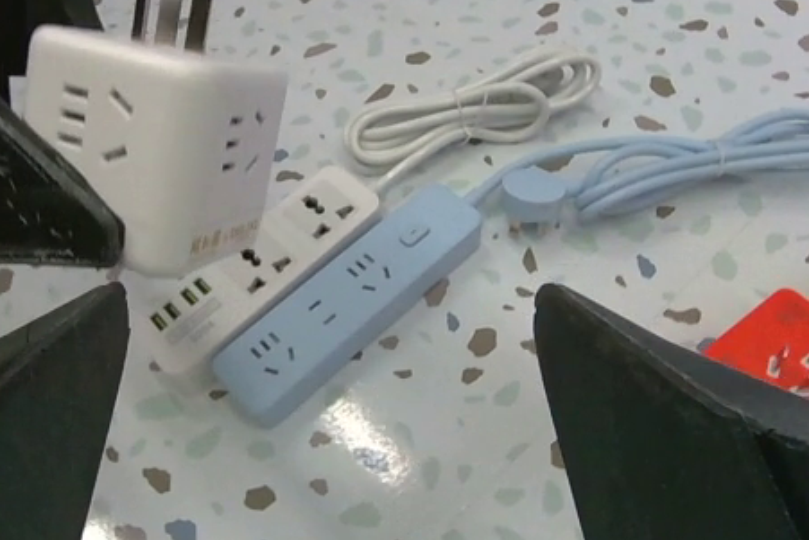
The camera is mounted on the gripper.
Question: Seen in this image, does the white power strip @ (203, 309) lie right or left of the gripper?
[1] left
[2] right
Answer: [1]

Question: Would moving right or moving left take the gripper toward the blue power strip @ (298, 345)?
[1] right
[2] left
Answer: [2]

